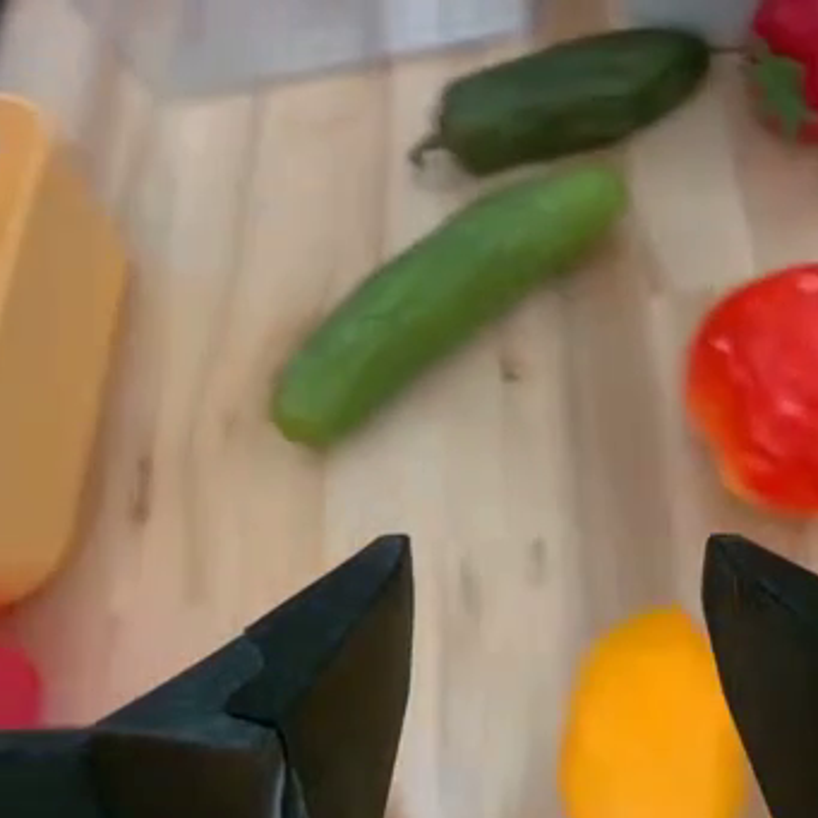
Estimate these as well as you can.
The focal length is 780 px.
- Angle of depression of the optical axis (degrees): 60°
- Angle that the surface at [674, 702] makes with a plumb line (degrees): 83°
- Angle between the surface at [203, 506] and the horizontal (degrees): 0°
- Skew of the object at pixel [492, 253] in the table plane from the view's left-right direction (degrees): 34°
